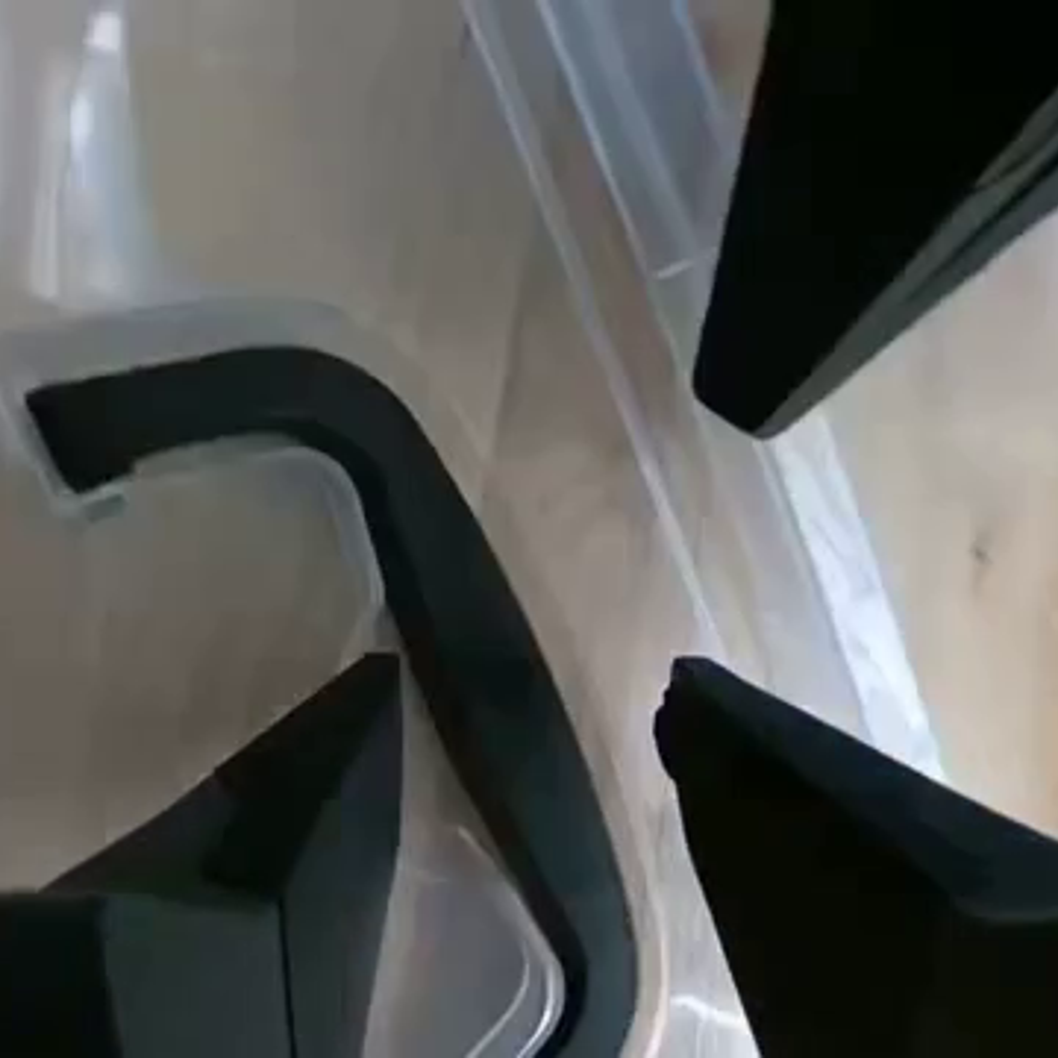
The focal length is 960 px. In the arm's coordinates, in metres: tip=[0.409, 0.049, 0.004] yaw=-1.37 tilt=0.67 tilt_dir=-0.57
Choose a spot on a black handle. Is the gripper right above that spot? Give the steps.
Black handle: pixel (430, 559)
Where the gripper would land: (488, 686)
Offset right in the image ≈ -0.008 m
Offset up in the image ≈ 0.016 m
Image right, in the arm's axes = (cos(yaw), sin(yaw)) = (cos(-1.37), sin(-1.37)) = (0.199, -0.980)
Image up, in the arm's axes = (-sin(yaw), cos(yaw)) = (0.980, 0.199)
Move = offset right × image right + offset up × image up = -0.008 × (0.199, -0.980) + 0.016 × (0.980, 0.199) = (0.014, 0.011) m
Target = tip + move = (0.409, 0.049) + (0.014, 0.011) = (0.423, 0.060) m
Distance to move = √(0.014² + 0.011²) = 0.018 m
Lined up (within 0.02 m)? 0.018 < 0.02, so yes
